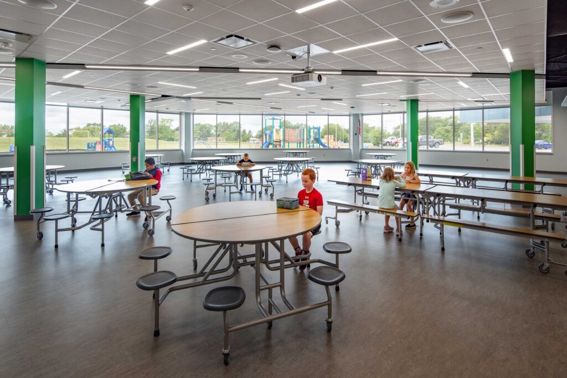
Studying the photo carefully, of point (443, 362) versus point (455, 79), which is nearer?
point (443, 362)

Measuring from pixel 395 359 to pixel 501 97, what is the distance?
1371cm

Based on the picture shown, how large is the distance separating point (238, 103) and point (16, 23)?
10103 millimetres

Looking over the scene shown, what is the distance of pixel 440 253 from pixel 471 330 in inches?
77.8

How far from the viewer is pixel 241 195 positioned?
9.57 meters

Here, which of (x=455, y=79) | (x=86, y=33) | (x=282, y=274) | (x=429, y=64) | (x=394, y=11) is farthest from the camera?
(x=455, y=79)

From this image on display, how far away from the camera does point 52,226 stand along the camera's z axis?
606 cm

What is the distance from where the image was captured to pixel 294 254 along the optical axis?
175 inches

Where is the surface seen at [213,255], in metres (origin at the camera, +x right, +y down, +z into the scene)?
(-0.70, 0.67, 3.28)

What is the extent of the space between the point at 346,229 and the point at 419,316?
2.94 m

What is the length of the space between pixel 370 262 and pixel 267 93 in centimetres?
905

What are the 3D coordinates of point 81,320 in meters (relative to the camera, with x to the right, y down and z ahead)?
(-1.70, 1.11, 2.77)

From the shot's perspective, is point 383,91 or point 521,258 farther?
point 383,91

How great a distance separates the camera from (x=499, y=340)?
248cm

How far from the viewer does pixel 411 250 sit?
4609mm

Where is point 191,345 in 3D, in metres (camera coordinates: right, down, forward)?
(-0.69, 1.16, 2.45)

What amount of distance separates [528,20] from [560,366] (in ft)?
15.5

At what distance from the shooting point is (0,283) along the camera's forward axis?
349 centimetres

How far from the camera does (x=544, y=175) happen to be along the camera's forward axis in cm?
1373

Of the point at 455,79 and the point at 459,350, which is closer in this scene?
the point at 459,350

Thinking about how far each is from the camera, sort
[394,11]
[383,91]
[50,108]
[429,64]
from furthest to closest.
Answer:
1. [50,108]
2. [383,91]
3. [429,64]
4. [394,11]

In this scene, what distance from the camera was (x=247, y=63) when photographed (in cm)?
727

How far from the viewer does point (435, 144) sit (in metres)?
18.5
